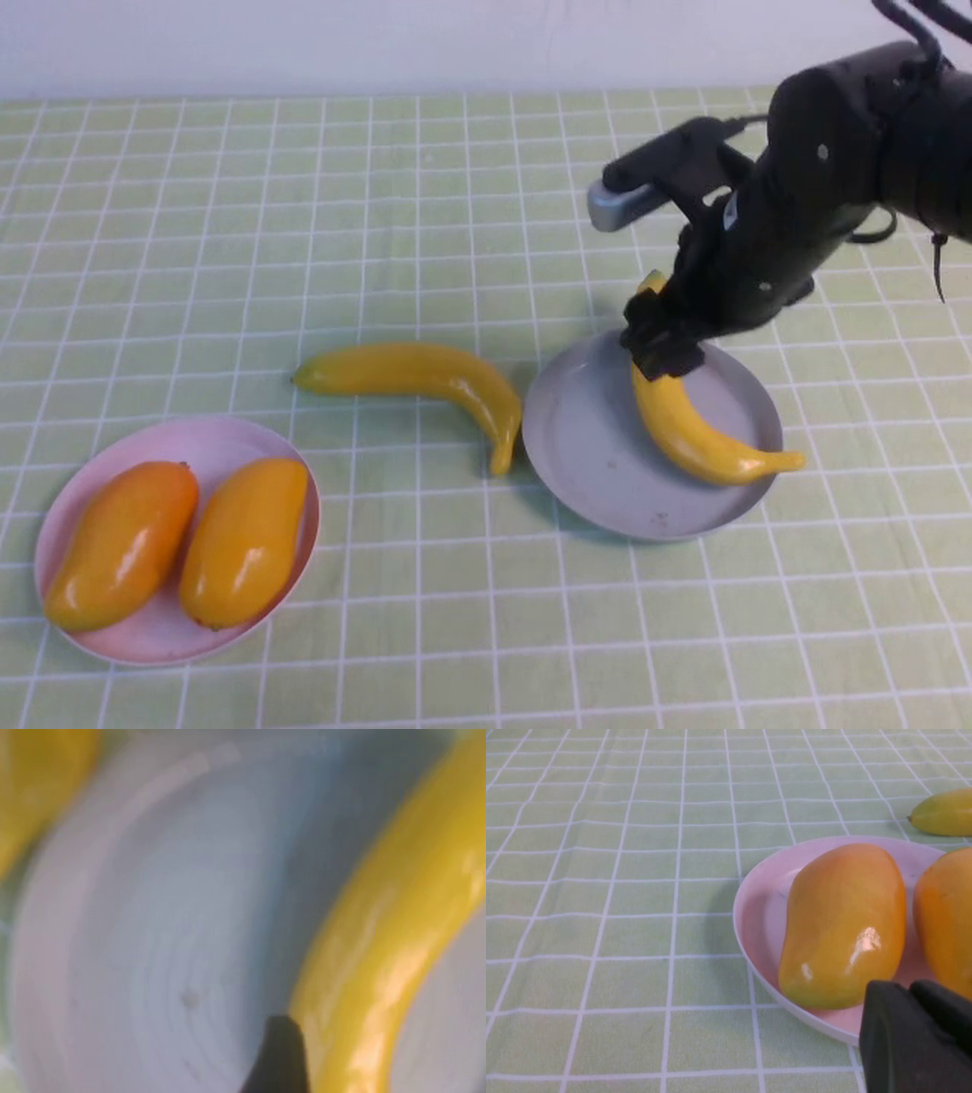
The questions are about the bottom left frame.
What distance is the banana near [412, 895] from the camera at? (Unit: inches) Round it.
Around 7 inches.

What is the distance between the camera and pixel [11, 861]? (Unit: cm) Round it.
Around 21 centimeters.

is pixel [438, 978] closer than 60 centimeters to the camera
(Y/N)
Y.

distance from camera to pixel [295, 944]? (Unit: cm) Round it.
Around 24 centimeters.

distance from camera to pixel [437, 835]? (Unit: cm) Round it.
Around 18 centimeters.

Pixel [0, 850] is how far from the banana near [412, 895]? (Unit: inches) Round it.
Around 5 inches.

